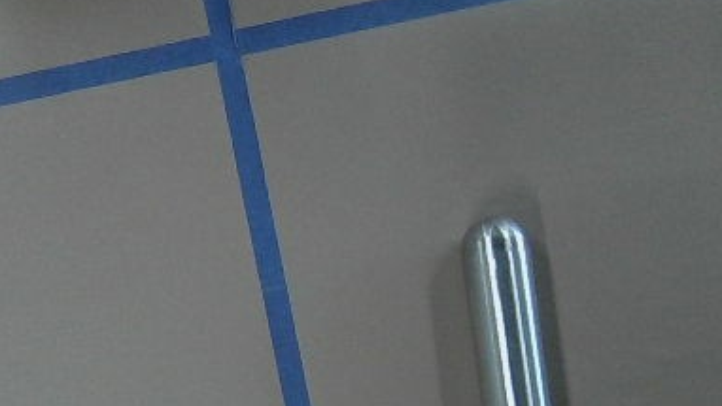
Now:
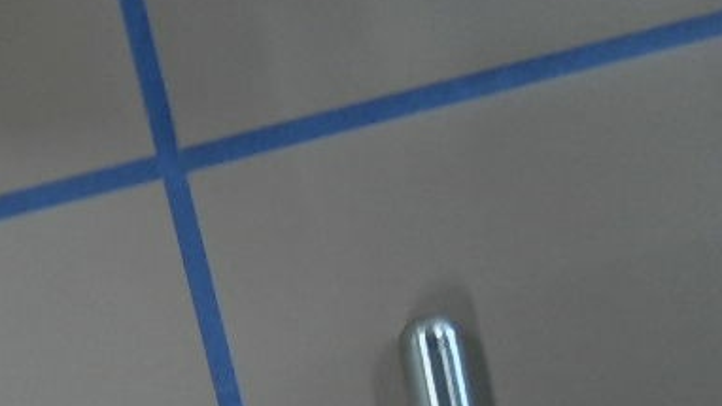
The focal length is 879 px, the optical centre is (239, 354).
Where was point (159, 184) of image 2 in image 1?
[212, 66]
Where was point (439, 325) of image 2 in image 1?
[506, 227]
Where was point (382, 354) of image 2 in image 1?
[441, 257]
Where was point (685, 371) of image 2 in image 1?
out of view
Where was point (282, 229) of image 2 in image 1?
[341, 120]
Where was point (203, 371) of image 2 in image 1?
[250, 268]
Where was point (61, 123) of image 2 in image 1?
out of view
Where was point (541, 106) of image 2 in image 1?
out of view
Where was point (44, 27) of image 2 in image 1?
out of view
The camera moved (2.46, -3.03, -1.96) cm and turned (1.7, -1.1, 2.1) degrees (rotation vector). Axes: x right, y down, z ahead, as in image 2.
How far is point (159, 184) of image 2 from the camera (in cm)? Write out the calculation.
Same point in image 1: (212, 66)
Lens distortion: small
Corrected for the turn = (212, 66) rotated by (-1.7, 1.1, -2.1) degrees = (219, 96)
Parallax in y = 96 - 184 = -88 px
Pixels from centre = 96 - 354 = -258 px
Depth = (focal length × move down - pixels from centre × move ahead) / parallax = (879 × (-3.03) - (-258) × (-1.96)) / (-88) = (-2663.37 - 505.68) / (-88) = -3169.05 / (-88) = 36.0 cm
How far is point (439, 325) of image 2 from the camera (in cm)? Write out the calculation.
Same point in image 1: (506, 227)
Lens distortion: small
Corrected for the turn = (506, 227) rotated by (-1.7, 1.1, -2.1) degrees = (519, 243)
Parallax in y = 243 - 325 = -82 px
Pixels from centre = 243 - 354 = -111 px
Depth = (focal length × move down - pixels from centre × move ahead) / parallax = (879 × (-3.03) - (-111) × (-1.96)) / (-82) = (-2663.37 - 217.56) / (-82) = -2880.93 / (-82) = 35.1 cm
